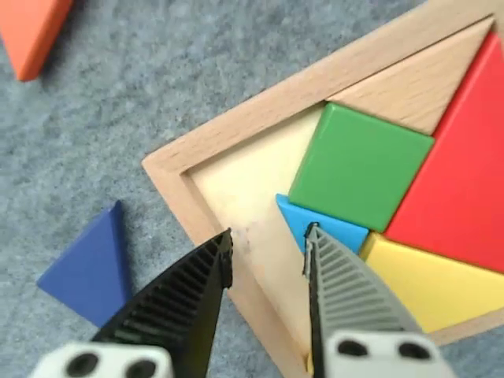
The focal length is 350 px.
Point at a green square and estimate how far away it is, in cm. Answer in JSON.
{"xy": [358, 165], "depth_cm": 11.3}
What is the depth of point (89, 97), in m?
0.113
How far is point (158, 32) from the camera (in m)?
0.105
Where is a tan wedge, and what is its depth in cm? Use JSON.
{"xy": [417, 75], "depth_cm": 10.3}
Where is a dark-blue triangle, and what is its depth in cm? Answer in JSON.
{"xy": [90, 264], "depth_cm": 13.1}
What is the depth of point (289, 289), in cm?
14.3
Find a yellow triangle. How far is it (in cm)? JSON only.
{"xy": [425, 276], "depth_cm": 12.6}
